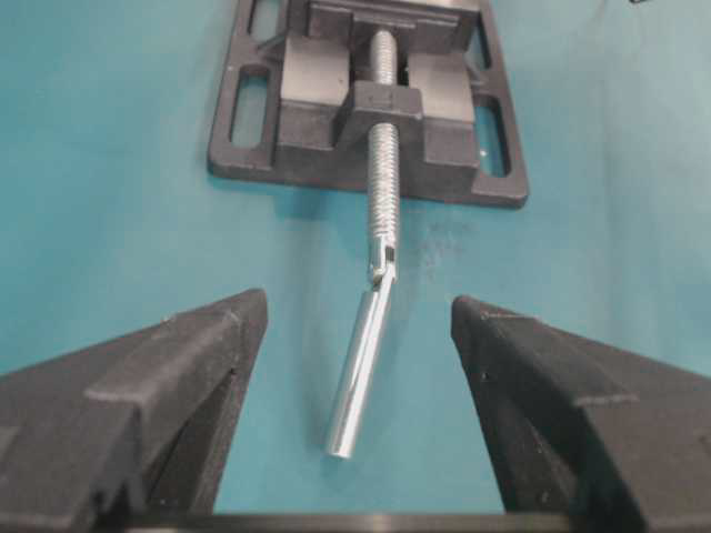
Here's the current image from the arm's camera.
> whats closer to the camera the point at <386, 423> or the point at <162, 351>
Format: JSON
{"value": "point at <162, 351>"}
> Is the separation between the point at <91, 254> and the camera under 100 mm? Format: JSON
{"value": false}
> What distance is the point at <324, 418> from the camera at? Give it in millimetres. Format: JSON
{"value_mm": 288}
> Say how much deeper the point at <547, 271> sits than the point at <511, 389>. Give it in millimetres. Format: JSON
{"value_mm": 226}
